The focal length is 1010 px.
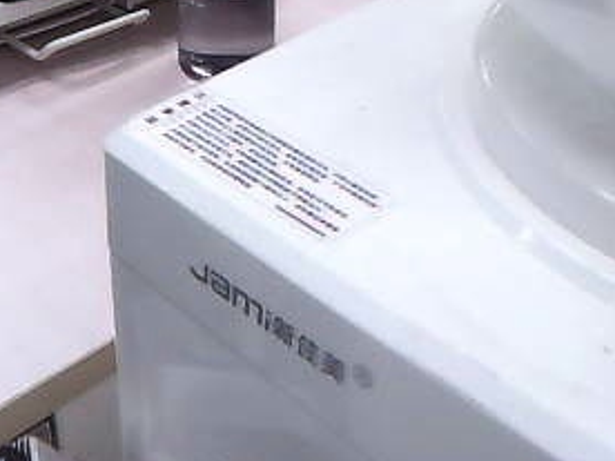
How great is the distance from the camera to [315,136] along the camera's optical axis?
0.992ft

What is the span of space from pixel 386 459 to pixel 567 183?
8.6 cm

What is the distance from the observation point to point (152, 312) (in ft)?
1.053

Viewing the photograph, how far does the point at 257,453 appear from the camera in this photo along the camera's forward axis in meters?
0.308

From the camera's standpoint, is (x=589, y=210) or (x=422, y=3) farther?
(x=422, y=3)

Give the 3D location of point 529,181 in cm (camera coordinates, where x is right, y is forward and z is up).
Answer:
(6.1, 27.7, 1.4)

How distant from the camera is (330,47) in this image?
343 mm

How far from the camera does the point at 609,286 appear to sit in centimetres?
25.3

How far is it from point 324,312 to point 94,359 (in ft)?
0.942

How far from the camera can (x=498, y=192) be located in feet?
0.921

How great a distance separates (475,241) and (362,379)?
0.048m

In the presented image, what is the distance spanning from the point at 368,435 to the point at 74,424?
0.978ft

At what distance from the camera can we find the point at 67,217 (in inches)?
23.65

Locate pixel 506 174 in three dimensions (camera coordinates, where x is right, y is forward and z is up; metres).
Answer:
(0.057, 0.284, 0.016)

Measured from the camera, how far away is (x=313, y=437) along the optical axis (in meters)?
0.282

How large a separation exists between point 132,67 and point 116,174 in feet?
1.498

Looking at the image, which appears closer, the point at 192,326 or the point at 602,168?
the point at 602,168

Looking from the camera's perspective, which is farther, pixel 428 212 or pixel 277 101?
pixel 277 101

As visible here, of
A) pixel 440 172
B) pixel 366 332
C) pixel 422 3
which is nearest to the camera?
pixel 366 332

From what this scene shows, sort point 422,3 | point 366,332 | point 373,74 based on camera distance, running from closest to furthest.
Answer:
point 366,332
point 373,74
point 422,3

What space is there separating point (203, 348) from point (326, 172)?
66 millimetres

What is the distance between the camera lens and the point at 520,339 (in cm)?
24.1

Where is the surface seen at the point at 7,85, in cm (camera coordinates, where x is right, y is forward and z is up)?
(-20.8, 71.2, 10.1)
